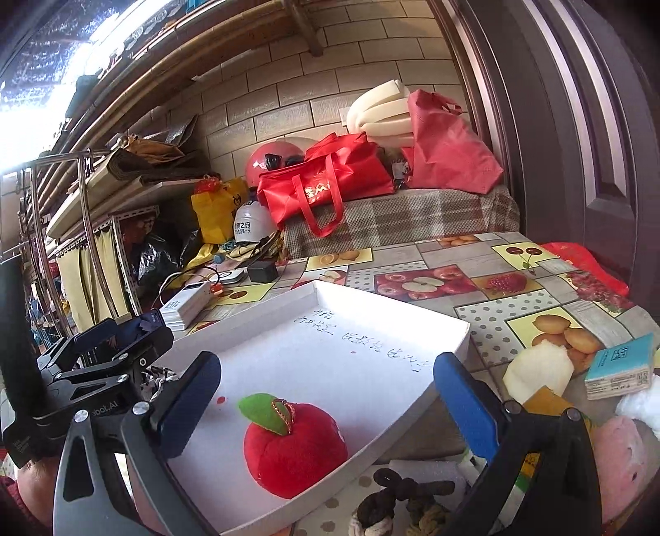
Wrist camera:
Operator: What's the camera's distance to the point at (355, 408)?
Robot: 19.5 cm
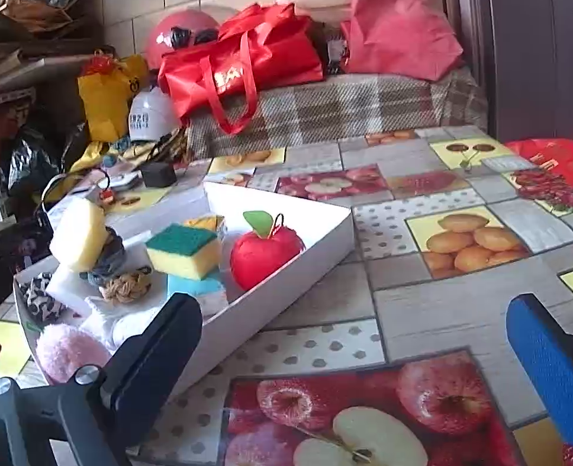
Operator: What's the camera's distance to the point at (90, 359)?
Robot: 20.0 cm
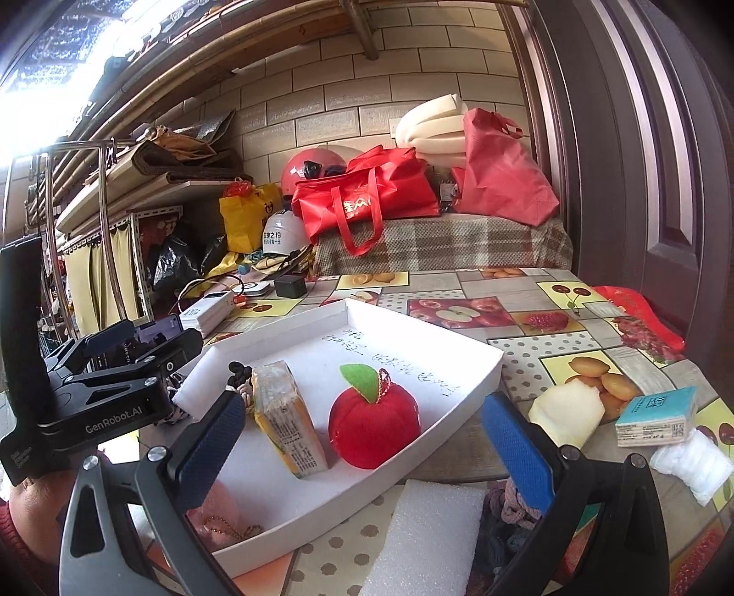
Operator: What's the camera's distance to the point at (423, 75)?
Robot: 80.8 cm
